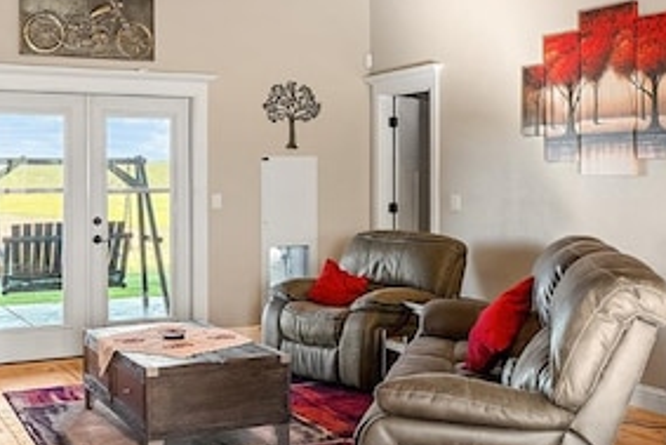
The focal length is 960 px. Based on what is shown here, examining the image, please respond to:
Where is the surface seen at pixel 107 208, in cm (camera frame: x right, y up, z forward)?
(-170, 11, 729)

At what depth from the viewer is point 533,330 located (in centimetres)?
419

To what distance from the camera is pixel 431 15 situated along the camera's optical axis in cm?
723

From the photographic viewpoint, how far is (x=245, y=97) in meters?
7.70

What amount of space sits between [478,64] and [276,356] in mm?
2989

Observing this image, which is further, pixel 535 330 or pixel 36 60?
pixel 36 60

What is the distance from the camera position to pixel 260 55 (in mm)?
7728

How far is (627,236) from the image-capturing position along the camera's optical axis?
5.47 m

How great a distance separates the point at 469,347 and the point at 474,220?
2675mm

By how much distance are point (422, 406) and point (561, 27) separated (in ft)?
11.1

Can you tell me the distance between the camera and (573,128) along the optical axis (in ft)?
19.0

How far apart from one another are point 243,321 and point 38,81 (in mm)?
2452

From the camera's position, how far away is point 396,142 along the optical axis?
27.0 ft

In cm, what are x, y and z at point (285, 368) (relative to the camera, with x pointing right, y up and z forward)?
(-22, -69, 465)

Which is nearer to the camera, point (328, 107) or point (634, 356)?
point (634, 356)

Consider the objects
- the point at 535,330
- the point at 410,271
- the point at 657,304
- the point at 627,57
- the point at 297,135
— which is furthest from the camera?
the point at 297,135

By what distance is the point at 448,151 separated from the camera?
23.3 ft

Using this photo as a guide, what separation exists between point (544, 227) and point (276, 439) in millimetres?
2383

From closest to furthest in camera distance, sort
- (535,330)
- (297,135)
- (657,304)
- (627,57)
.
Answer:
(657,304) → (535,330) → (627,57) → (297,135)

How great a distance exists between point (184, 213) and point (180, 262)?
388 mm

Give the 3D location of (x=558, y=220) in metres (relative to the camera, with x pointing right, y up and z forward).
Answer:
(1.42, 0.02, 6.01)

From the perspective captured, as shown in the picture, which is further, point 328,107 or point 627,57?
point 328,107

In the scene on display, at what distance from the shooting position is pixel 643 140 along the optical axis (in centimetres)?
525
